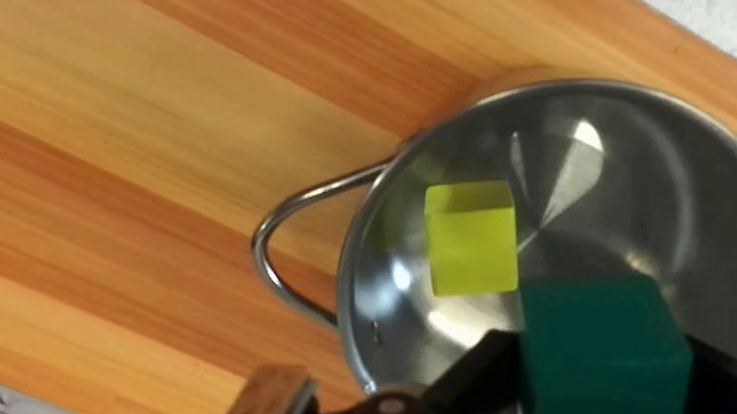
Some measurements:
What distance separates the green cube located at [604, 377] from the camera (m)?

0.132 m.

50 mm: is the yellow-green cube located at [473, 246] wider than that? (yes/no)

No.

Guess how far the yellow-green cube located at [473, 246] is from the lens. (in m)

The depth is 0.220 m.

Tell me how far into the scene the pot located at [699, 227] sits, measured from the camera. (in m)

0.223 m or so.

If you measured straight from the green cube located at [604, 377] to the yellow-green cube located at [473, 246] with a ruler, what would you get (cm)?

It comes to 9.6 cm.

